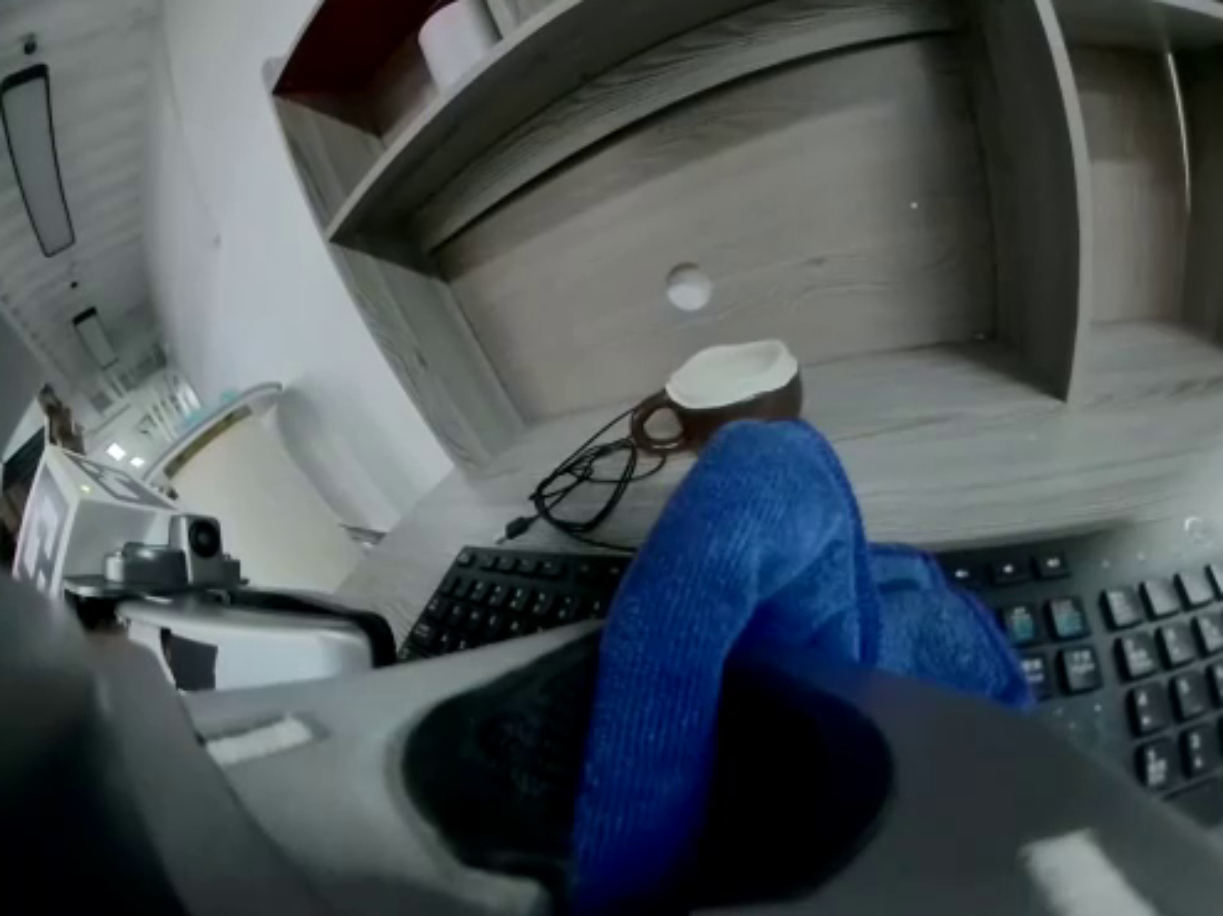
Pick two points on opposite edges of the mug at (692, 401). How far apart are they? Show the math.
Actual size ≈ 12.9 cm
Edge pixels: (632, 421), (797, 369)
Apparent size = √((797 − 632)² + (421 − 369)²) = 173 px
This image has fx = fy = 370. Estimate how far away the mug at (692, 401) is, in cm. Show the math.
Distance = focal length × actual size ÷ apparent size = 370 × 12.9 ÷ 173 = 27.6 cm
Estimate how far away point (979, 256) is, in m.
0.259
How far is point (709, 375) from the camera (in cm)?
27.9
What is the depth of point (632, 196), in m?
0.333
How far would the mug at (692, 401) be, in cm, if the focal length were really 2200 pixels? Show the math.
Distance = focal length × actual size ÷ apparent size = 2200 × 12.9 ÷ 173 = 164.0 cm
